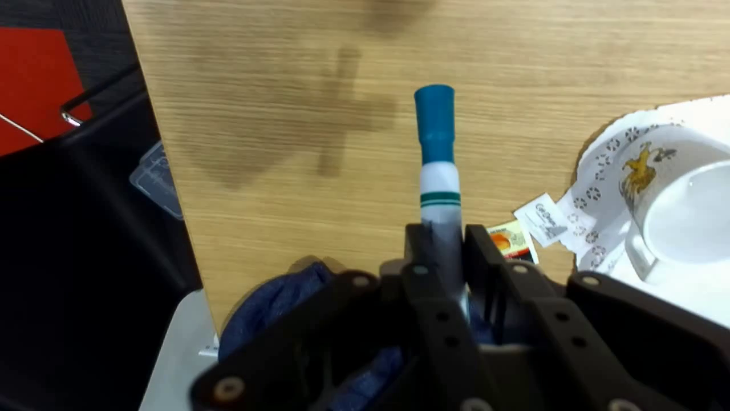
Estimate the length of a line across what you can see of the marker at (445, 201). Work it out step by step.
Actual size ≈ 1.6 cm
Edge pixels: (420, 203), (460, 200)
Size in pixels = sqrt((460 - 420)^2 + (203 - 200)^2) = 40 px
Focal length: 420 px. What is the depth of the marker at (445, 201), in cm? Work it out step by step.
Distance from the camera = focal length * actual size / size in pixels = 420 * 1.6 / 40 = 16.8 cm
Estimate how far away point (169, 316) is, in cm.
87.4
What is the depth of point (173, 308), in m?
0.894
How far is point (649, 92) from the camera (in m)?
0.352
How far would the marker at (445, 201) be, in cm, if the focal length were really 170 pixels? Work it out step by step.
Distance from the camera = focal length * actual size / size in pixels = 170 * 1.6 / 40 = 6.8 cm
